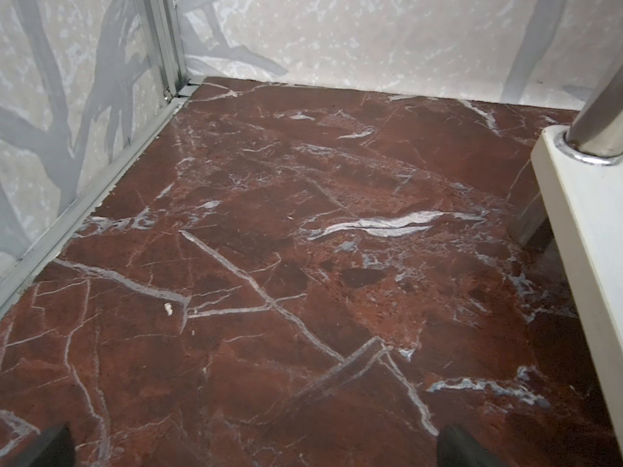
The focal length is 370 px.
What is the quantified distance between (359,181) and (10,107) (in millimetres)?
288

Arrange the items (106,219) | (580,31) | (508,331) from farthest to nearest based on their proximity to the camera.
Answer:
(580,31), (106,219), (508,331)

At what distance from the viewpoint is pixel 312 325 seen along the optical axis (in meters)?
0.214

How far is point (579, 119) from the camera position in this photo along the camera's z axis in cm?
21.6

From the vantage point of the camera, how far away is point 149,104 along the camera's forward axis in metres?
0.443

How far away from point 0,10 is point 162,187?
171mm

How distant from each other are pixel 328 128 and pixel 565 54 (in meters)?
0.238

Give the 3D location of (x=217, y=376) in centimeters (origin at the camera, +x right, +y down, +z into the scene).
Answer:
(-5.1, 7.1, 19.0)

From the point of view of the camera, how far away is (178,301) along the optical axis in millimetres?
218

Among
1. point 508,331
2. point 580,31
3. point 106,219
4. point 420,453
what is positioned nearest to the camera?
point 420,453

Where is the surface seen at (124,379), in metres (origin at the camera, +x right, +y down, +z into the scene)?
(-0.101, 0.073, 0.184)

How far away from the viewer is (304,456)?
0.552 ft

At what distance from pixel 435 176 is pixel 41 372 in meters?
0.299

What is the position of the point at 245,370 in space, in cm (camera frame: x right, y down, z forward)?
(-3.6, 6.9, 19.3)

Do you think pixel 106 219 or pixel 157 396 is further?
pixel 106 219

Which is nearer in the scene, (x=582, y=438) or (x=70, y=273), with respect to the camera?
(x=582, y=438)

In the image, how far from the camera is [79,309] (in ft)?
0.686

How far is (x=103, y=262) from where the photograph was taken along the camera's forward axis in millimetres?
234

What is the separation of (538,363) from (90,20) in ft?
1.439

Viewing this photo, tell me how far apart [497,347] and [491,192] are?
127mm

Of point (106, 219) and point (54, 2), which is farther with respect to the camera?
point (54, 2)

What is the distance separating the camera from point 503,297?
9.28 inches

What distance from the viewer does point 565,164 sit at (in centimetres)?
21.1
